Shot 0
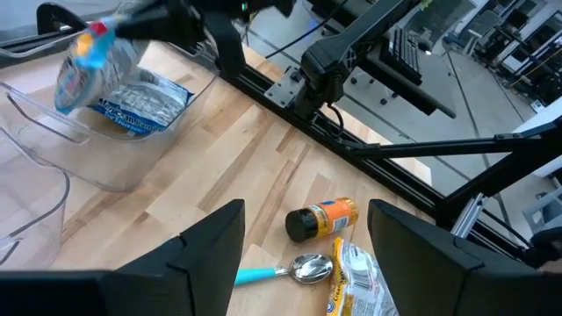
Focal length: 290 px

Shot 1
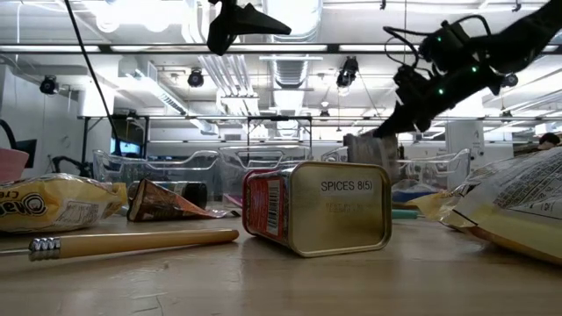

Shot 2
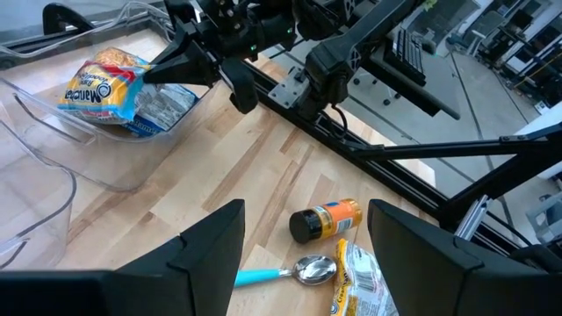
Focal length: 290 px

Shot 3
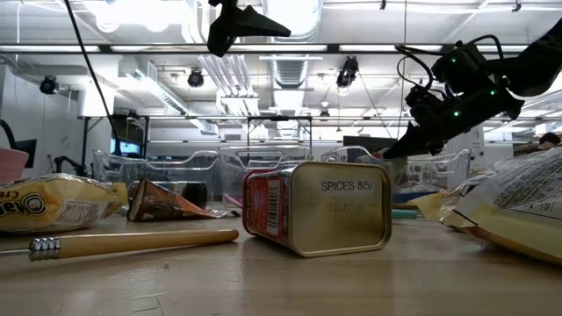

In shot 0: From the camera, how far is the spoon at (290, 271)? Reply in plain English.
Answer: It's 367 millimetres away.
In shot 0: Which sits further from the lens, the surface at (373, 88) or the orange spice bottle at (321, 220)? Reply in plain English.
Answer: That's the surface at (373, 88).
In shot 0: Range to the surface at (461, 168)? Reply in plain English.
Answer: The camera is 2822 millimetres from the surface at (461, 168).
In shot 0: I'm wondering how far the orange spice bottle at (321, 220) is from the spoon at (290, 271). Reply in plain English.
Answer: Around 78 millimetres.
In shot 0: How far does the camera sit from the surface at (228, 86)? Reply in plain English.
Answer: About 571 millimetres.
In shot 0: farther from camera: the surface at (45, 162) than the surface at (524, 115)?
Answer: No
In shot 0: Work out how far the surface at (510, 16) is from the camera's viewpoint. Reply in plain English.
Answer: About 4308 millimetres.
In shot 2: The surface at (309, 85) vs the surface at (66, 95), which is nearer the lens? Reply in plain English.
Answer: The surface at (66, 95).
